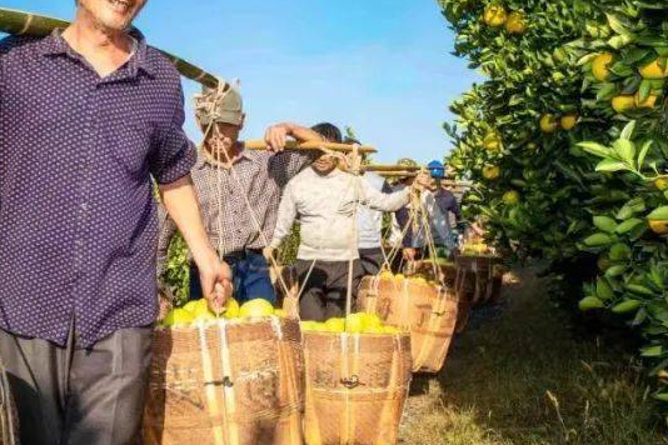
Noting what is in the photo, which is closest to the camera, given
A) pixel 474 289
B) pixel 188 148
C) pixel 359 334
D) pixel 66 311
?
pixel 66 311

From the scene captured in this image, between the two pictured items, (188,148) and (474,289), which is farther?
(474,289)

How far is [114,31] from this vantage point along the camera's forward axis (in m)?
3.05

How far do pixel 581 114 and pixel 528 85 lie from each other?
102cm

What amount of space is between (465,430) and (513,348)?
3.56 metres

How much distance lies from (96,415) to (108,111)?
1.10m

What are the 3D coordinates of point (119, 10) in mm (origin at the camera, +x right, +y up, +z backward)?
(-791, 782, -3002)

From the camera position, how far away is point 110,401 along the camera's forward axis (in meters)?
2.95

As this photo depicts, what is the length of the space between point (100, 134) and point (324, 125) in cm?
484

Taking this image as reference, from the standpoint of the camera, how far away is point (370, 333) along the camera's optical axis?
518 cm

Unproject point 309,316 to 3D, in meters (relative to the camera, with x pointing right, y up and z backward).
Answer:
(-0.22, -0.83, -7.22)

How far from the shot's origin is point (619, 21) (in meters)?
3.45

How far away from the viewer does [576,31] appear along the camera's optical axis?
548cm

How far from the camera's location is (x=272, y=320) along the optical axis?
3.83 meters

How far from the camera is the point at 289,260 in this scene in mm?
13797

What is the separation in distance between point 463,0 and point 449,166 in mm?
1817

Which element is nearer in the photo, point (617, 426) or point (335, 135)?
point (617, 426)

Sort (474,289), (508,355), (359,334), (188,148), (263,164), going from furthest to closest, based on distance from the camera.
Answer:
(474,289) > (508,355) > (263,164) > (359,334) > (188,148)

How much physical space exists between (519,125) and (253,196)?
2.20 m

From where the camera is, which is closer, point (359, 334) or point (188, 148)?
point (188, 148)

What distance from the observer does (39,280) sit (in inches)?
114

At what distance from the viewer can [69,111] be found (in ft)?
9.69

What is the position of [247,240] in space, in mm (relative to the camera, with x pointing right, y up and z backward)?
(-692, -142, -6517)
